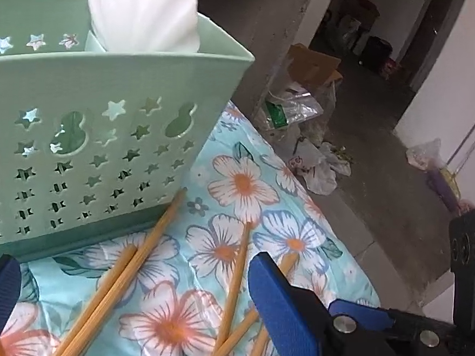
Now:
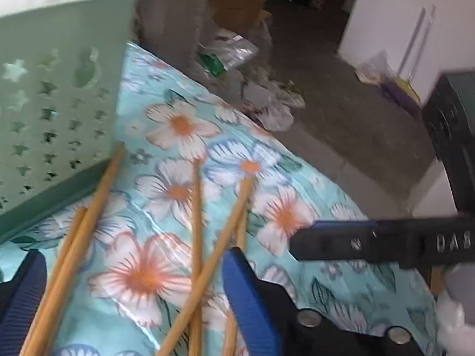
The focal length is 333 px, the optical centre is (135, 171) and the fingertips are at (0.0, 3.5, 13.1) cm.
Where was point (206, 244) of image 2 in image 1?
[237, 312]
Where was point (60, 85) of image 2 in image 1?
[152, 131]
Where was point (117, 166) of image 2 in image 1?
[174, 211]
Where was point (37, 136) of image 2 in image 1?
[113, 173]
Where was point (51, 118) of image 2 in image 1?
[132, 159]
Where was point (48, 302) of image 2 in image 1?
[81, 331]
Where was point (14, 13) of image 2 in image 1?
[133, 54]
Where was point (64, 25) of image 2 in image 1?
[177, 76]
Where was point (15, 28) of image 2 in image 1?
[129, 68]
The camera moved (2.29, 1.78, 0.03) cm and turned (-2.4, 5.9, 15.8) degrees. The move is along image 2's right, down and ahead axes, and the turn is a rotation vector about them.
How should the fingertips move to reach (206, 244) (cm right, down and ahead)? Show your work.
Match in image 1: (237, 312)
Lens distortion: too large to triangulate
Estimated depth ≈ 21.3 cm
Right of the camera ≈ 4.7 cm
Down from the camera ≈ 4.8 cm
Offset = (right, down, depth) − fingertips = (4.7, 4.8, 21.3) − (0.0, 3.5, 13.1) = (4.7, 1.3, 8.2) cm
Is that point where the fingertips would close? no
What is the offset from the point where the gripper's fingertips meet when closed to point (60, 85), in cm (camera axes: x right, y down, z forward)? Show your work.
Match in image 1: (152, 131)
Lens distortion: too large to triangulate
Estimated depth ≈ 16.1 cm
Right of the camera ≈ -3.8 cm
Down from the camera ≈ -4.4 cm
Offset = (right, down, depth) − fingertips = (-3.8, -4.4, 16.1) − (0.0, 3.5, 13.1) = (-3.8, -7.9, 3.0) cm
Is that point where the fingertips would close? no
